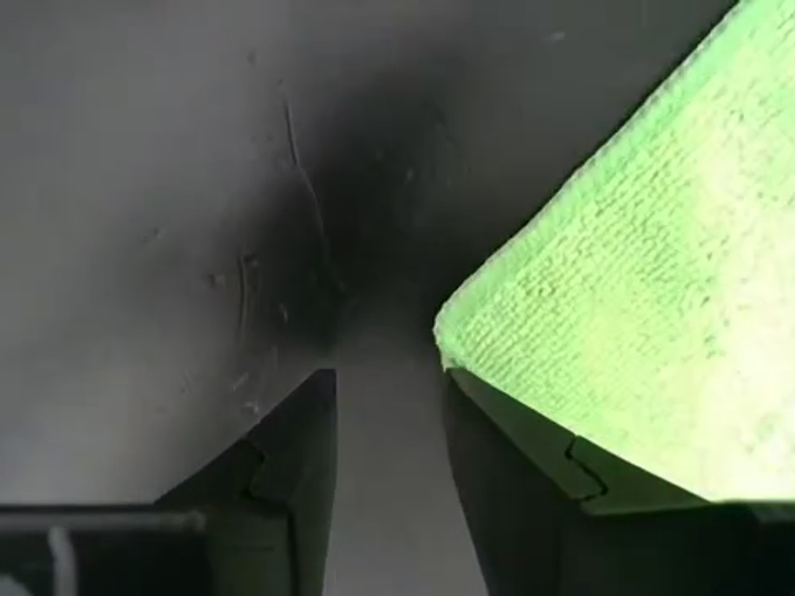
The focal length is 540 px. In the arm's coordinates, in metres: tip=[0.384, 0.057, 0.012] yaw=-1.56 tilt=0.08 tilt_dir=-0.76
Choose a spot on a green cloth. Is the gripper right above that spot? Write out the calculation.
Green cloth: at (661, 317)
Spot straight below the gripper: (384, 367)
Offset right in the image ≈ 0.062 m
Offset up in the image ≈ 0.012 m
Image right, in the arm's axes = (cos(yaw), sin(yaw)) = (cos(-1.56), sin(-1.56)) = (0.011, -1.000)
Image up, in the arm's axes = (-sin(yaw), cos(yaw)) = (1.000, 0.011)
Move = offset right * image right + offset up * image up = 0.062 * (0.011, -1.000) + 0.012 * (1.000, 0.011) = (0.013, -0.062) m
Goal = tip + move = (0.384, 0.057) + (0.013, -0.062) = (0.397, -0.005) m
Distance to move = sqrt(0.013^2 + (-0.062)^2) = 0.063 m
Lined up (within 0.02 m)? 0.063 >= 0.02, so no
